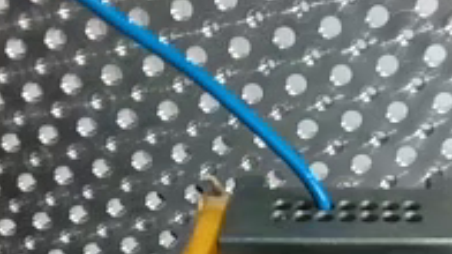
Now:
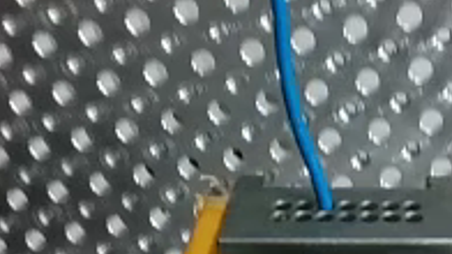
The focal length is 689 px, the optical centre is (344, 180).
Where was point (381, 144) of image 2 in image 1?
[363, 175]
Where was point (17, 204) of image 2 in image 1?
[16, 227]
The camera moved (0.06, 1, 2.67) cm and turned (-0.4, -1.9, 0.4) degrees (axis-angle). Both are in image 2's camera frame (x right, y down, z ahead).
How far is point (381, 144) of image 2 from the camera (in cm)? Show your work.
Match in image 1: (363, 175)
Lens distortion: small
Corrected for the turn = (363, 175) rotated by (0.4, 1.9, -0.4) degrees = (386, 170)
Parallax in y = 170 − 144 = 26 px
Pixels from centre = 170 − 180 = -10 px
Depth = (focal length × move down − pixels from centre × move ahead) ÷ parallax = (689 × 1 − (-10) × 2.67) ÷ 26 = (689 − (-26.7)) ÷ 26 = 715.7 ÷ 26 = 27.5 cm
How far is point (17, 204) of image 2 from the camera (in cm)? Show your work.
Match in image 1: (16, 227)
Lens distortion: small
Corrected for the turn = (16, 227) rotated by (0.4, 1.9, -0.4) degrees = (44, 224)
Parallax in x = 44 − 17 = 27 px
Pixels from centre = 44 − 344 = -300 px
Depth = (focal length × move right − pixels from centre × move ahead) ÷ parallax = (689 × 0.06 − (-300) × 2.67) ÷ 27 = (41.34 − (-801)) ÷ 27 = 842.34 ÷ 27 = 31.2 cm
